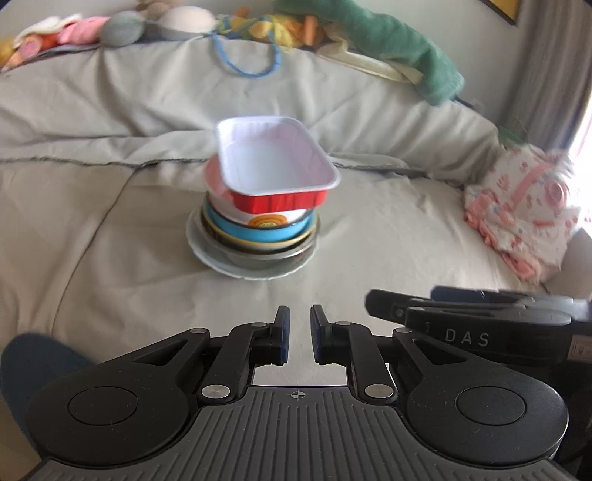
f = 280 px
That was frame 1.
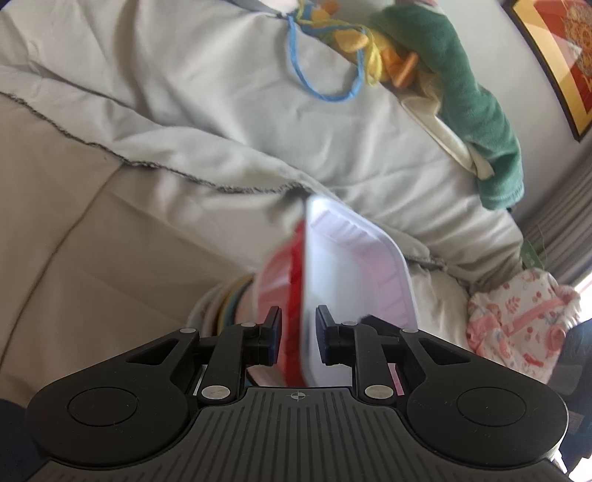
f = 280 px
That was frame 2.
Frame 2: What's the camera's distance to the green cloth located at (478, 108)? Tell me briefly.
It's roughly 40.3 cm from the lens.
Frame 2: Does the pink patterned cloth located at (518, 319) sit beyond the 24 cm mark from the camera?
yes
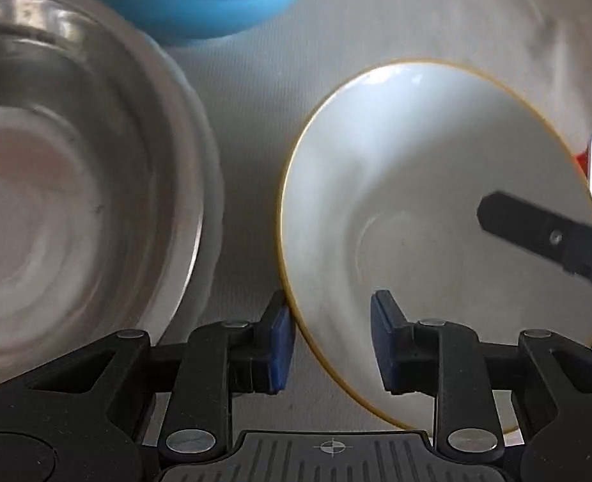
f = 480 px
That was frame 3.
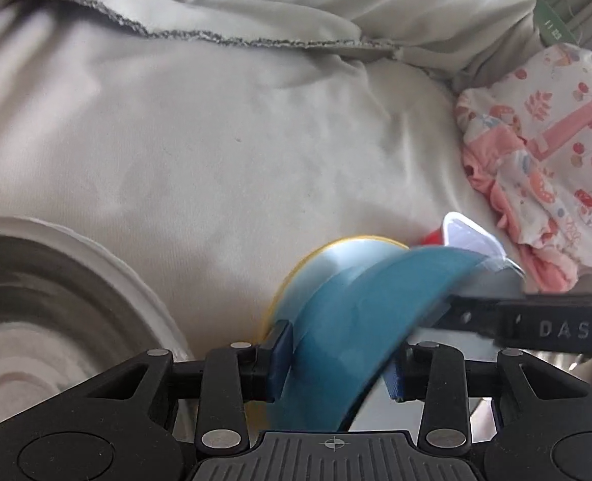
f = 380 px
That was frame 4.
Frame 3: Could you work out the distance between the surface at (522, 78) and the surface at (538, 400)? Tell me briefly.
My estimate is 30.9 cm.
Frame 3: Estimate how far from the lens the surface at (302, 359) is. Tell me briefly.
20.5 cm or so.
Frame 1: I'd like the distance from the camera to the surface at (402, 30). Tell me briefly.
That's 48.8 cm.
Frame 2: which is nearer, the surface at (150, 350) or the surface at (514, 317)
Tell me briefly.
Should be the surface at (150, 350).
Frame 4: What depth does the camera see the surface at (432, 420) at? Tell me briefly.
Maybe 6.4 cm.
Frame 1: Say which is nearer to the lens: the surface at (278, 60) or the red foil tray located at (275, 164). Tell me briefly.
The red foil tray located at (275, 164) is in front.
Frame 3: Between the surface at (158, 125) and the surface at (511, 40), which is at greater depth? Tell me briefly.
It's the surface at (511, 40).
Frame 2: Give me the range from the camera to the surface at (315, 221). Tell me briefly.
I'd estimate 20.1 cm.
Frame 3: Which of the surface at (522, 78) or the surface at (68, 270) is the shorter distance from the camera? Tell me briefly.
I'd say the surface at (68, 270).
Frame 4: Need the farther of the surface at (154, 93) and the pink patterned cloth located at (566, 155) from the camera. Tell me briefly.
I'd go with the pink patterned cloth located at (566, 155).
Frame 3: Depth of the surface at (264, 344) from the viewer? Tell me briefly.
The camera is 10.3 cm from the surface at (264, 344).
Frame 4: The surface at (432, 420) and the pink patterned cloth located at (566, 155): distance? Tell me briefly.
Estimated: 61.5 cm.
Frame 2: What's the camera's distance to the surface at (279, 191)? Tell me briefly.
It's about 45.7 cm away.
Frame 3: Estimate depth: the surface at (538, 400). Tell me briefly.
About 7.6 cm.
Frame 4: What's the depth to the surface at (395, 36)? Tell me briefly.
It's 53.0 cm away.
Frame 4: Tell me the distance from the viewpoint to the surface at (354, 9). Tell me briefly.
45.3 cm or so.
